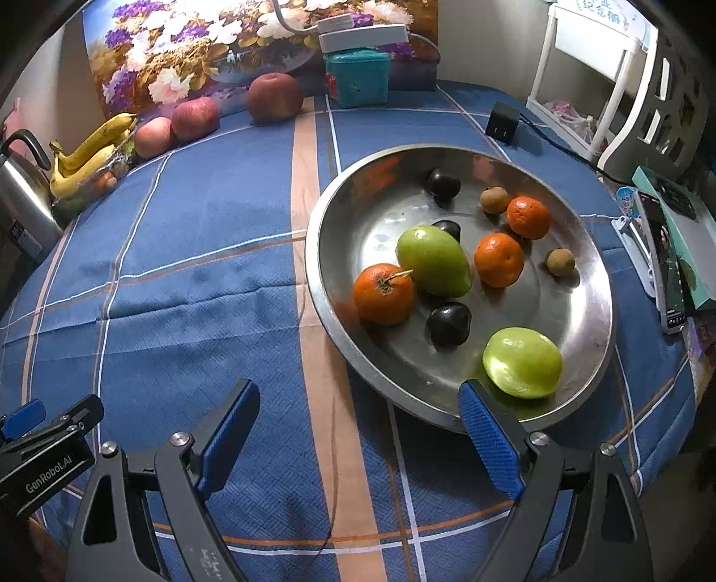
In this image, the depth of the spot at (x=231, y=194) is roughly 22.5 centimetres.
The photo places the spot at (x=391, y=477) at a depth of 12.8 centimetres.
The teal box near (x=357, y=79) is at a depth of 26.2 centimetres.
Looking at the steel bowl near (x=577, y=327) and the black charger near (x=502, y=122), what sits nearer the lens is the steel bowl.
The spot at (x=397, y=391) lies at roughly 11.9 centimetres from the camera.
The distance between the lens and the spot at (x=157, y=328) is 17.0 centimetres.
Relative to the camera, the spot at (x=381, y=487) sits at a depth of 12.6 centimetres.
